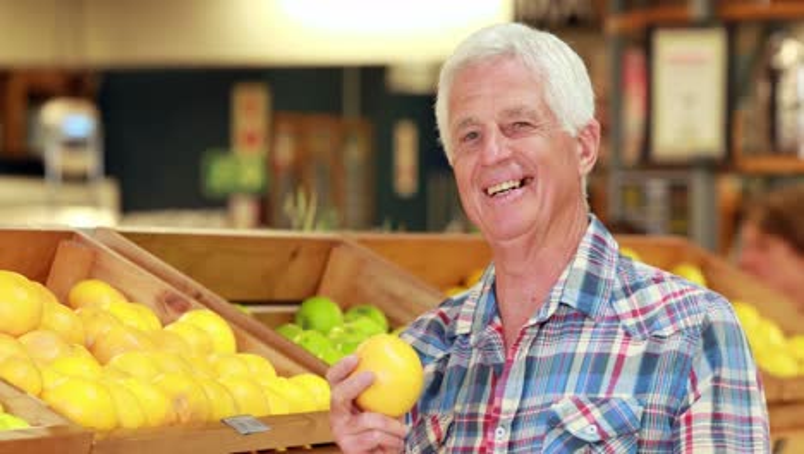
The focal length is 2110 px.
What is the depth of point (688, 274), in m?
6.640
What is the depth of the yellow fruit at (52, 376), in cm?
343.1
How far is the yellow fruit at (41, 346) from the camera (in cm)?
370.0
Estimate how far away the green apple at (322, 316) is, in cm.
510.6
